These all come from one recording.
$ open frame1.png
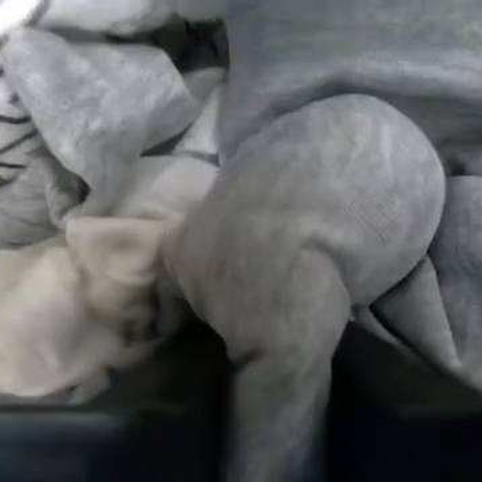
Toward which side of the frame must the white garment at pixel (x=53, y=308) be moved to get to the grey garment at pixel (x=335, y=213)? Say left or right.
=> Right.
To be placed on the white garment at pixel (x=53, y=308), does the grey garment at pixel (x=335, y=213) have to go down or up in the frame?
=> Down.
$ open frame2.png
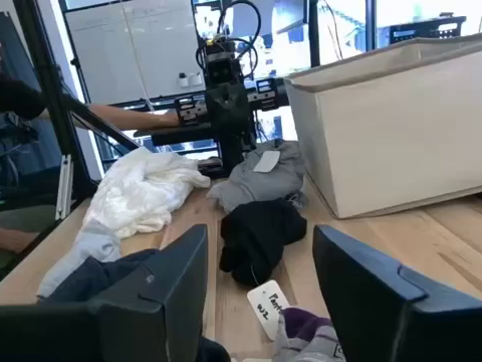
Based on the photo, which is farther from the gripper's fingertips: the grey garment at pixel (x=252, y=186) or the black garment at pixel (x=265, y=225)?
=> The grey garment.
